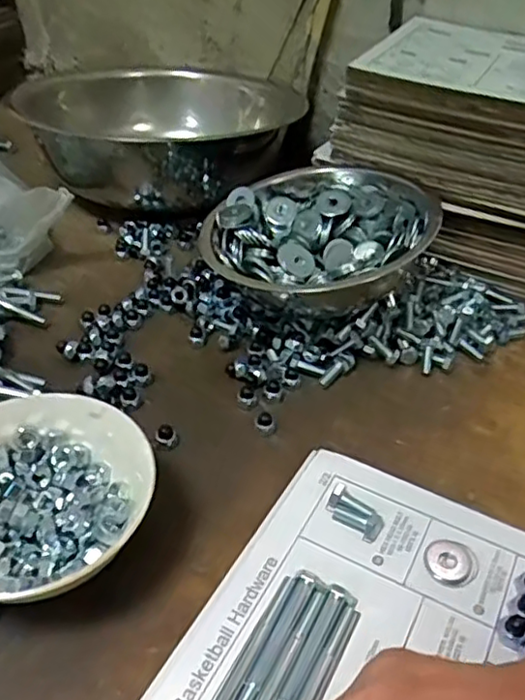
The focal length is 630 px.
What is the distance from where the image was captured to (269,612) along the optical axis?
0.368 metres

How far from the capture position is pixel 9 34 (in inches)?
42.17

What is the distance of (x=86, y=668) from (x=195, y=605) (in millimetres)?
70

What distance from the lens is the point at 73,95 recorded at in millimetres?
814

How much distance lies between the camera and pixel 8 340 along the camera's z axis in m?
0.583

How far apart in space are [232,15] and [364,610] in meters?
0.776

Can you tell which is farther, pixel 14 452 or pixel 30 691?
pixel 14 452

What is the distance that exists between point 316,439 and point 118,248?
337 mm

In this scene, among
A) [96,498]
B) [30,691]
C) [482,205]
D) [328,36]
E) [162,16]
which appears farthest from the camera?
[162,16]

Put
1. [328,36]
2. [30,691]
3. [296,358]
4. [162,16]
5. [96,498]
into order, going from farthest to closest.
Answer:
[162,16] → [328,36] → [296,358] → [96,498] → [30,691]

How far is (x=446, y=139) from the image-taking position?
0.603 meters

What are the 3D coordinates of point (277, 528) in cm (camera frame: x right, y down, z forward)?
(1.0, 12.0, 42.0)

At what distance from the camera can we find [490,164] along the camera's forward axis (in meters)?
0.598

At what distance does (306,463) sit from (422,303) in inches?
8.63

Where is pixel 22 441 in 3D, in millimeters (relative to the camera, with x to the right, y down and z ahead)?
(-161, 61, 427)

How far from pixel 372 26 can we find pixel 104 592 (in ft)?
2.363

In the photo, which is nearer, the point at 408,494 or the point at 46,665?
the point at 46,665

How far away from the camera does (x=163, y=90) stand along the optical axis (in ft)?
2.865

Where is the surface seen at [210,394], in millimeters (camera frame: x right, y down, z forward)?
(-45, 39, 547)

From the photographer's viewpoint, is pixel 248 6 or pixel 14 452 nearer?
pixel 14 452

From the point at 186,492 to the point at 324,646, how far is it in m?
0.154

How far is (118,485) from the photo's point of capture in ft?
1.352

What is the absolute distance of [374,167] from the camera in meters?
0.633
